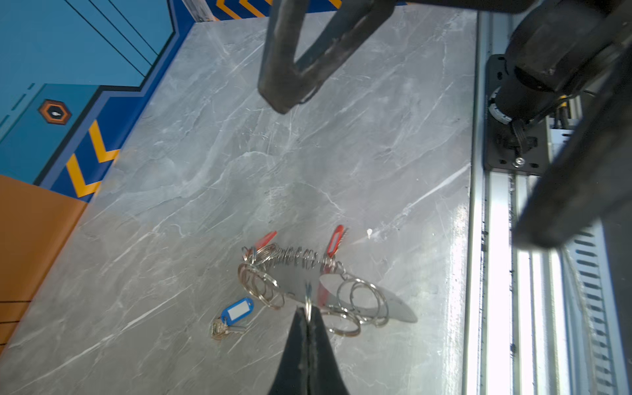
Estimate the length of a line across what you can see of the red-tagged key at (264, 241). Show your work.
Physical size: about 4.1 cm
Edges: (255, 248), (277, 232)
Size in pixels = sqrt((277 - 255)^2 + (248 - 232)^2) = 27 px
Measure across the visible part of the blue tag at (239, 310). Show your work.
Physical size: about 5.1 cm
Edges: (222, 320), (253, 303)
Size in pixels = sqrt((253 - 222)^2 + (320 - 303)^2) = 35 px
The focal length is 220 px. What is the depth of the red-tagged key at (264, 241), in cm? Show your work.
Depth = focal length * physical size / size in pixels = 220 * 4.1 / 27 = 33.4 cm
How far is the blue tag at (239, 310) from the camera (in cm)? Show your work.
Depth = focal length * physical size / size in pixels = 220 * 5.1 / 35 = 32.1 cm
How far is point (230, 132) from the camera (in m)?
0.46
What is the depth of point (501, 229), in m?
0.28
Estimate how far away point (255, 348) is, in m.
0.30
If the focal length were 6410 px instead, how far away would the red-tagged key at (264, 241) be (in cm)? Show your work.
Depth = focal length * physical size / size in pixels = 6410 * 4.1 / 27 = 973.4 cm
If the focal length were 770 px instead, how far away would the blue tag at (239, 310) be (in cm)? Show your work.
Depth = focal length * physical size / size in pixels = 770 * 5.1 / 35 = 112.2 cm
